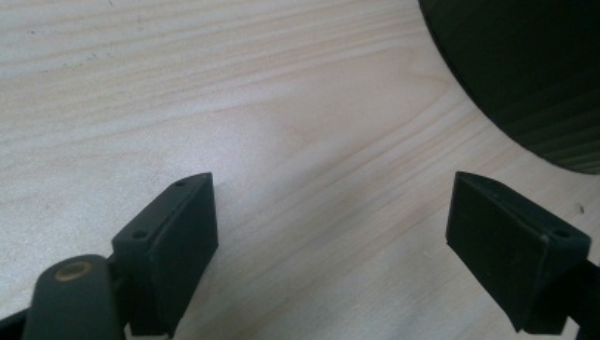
Q1. Please tell me the depth of the bin at column 537, row 70 as seen from the camera. (in inches) Round it.
A1. 5 in

Q2. Point column 356, row 107 is it farther from camera than point column 280, row 299? Return a boolean.
A2. true

Q3. I'm wondering how far point column 461, row 283 is from the bin at column 537, row 70. (in inches) Round it.
A3. 4 in

Q4. Looking from the camera, how much further away is point column 445, row 25 than point column 238, row 12? (in inches) Round it.
A4. 1 in

Q5. Please identify which of point column 302, row 260 and point column 390, row 49 is nearest the camera.
A5. point column 302, row 260

Q6. What's the as-the-crow-flies distance from point column 356, row 107 to point column 280, row 299? (in inches) Round it.
A6. 3 in

